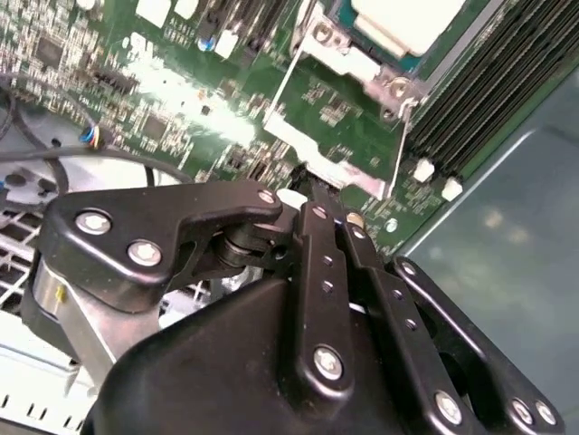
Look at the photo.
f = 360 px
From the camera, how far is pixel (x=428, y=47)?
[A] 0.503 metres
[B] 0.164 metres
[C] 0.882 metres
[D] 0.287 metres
[B] 0.164 metres
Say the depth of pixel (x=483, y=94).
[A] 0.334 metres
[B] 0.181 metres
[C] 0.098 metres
[B] 0.181 metres
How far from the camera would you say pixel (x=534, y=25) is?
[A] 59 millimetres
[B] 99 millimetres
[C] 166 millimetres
[C] 166 millimetres
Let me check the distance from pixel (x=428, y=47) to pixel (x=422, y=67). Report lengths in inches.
0.4 inches
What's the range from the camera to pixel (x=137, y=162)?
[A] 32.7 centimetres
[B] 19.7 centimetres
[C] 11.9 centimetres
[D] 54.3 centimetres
[B] 19.7 centimetres
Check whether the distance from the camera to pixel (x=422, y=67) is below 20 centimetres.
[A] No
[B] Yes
[B] Yes
